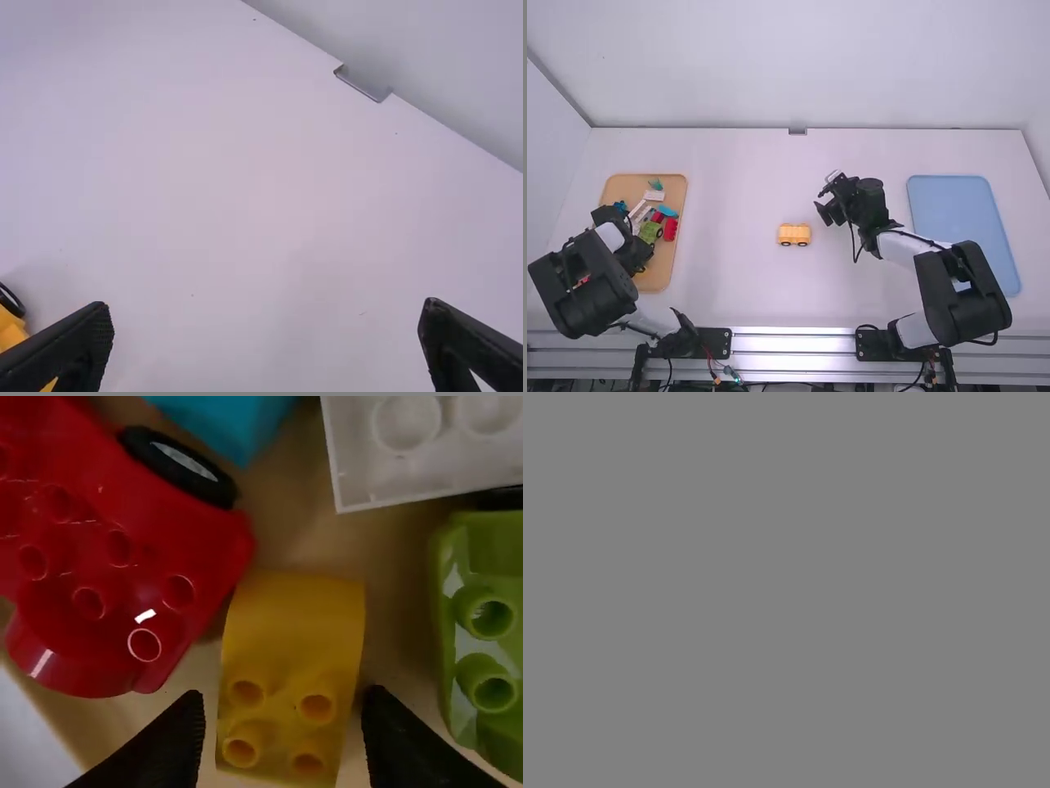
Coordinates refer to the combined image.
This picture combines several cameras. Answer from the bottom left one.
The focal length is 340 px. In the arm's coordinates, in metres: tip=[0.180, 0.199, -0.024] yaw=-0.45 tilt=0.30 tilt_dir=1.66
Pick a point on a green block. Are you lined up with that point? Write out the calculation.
Green block: pixel (508, 625)
Spot straight below the gripper: (284, 706)
Gap right in the image: about 0.047 m
Gap up in the image: about 0.032 m
Image right, in the arm's axes = (cos(yaw), sin(yaw)) = (cos(-0.45), sin(-0.45)) = (0.900, -0.435)
Image up, in the arm's axes = (-sin(yaw), cos(yaw)) = (0.435, 0.900)
Move = gap right * image right + gap up * image up = 0.047 * (0.900, -0.435) + 0.032 * (0.435, 0.900) = (0.056, 0.008) m
Target = tip + move = (0.180, 0.199) + (0.056, 0.008) = (0.236, 0.207) m
Length of the move = sqrt(0.056^2 + 0.008^2) = 0.057 m
Lined up (within 0.02 m)? 0.057 >= 0.02, so no
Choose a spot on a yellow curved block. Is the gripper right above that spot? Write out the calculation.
Yellow curved block: pixel (292, 635)
Spot straight below the gripper: (284, 706)
Gap right in the image: about 0.005 m
Gap up in the image: about 0.027 m
Image right, in the arm's axes = (cos(yaw), sin(yaw)) = (cos(-0.45), sin(-0.45)) = (0.900, -0.435)
Image up, in the arm's axes = (-sin(yaw), cos(yaw)) = (0.435, 0.900)
Move = gap right * image right + gap up * image up = 0.005 * (0.900, -0.435) + 0.027 * (0.435, 0.900) = (0.016, 0.022) m
Target = tip + move = (0.180, 0.199) + (0.016, 0.022) = (0.196, 0.221) m
Length of the move = sqrt(0.016^2 + 0.022^2) = 0.027 m
Lined up (within 0.02 m)? 0.027 >= 0.02, so no
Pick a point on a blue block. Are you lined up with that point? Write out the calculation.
Blue block: pixel (233, 410)
Spot straight below the gripper: (284, 706)
Gap right in the image: about -0.004 m
Gap up in the image: about 0.071 m
Image right, in the arm's axes = (cos(yaw), sin(yaw)) = (cos(-0.45), sin(-0.45)) = (0.900, -0.435)
Image up, in the arm's axes = (-sin(yaw), cos(yaw)) = (0.435, 0.900)
Move = gap right * image right + gap up * image up = -0.004 * (0.900, -0.435) + 0.071 * (0.435, 0.900) = (0.027, 0.066) m
Target = tip + move = (0.180, 0.199) + (0.027, 0.066) = (0.207, 0.265) m
Length of the move = sqrt(0.027^2 + 0.066^2) = 0.071 m
Lined up (within 0.02 m)? 0.071 >= 0.02, so no
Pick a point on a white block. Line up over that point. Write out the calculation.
White block: pixel (430, 436)
Spot straight below the gripper: (284, 706)
Gap right in the image: about 0.030 m
Gap up in the image: about 0.066 m
Image right, in the arm's axes = (cos(yaw), sin(yaw)) = (cos(-0.45), sin(-0.45)) = (0.900, -0.435)
Image up, in the arm's axes = (-sin(yaw), cos(yaw)) = (0.435, 0.900)
Move = gap right * image right + gap up * image up = 0.030 * (0.900, -0.435) + 0.066 * (0.435, 0.900) = (0.056, 0.046) m
Target = tip + move = (0.180, 0.199) + (0.056, 0.046) = (0.236, 0.245) m
Length of the move = sqrt(0.056^2 + 0.046^2) = 0.072 m
Lined up before moving (within 0.02 m)? 0.072 >= 0.02, so no
